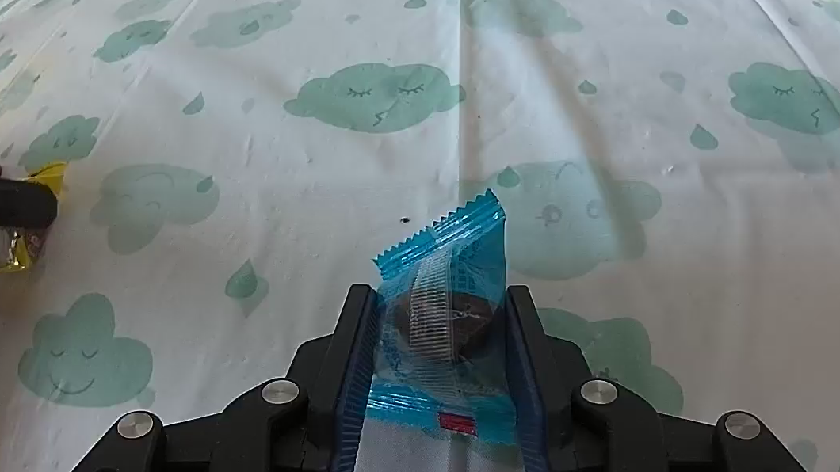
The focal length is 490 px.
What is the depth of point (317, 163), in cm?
17.4
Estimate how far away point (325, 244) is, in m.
0.151
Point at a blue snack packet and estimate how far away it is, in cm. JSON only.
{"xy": [440, 349], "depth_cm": 9.7}
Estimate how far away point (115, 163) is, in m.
0.189
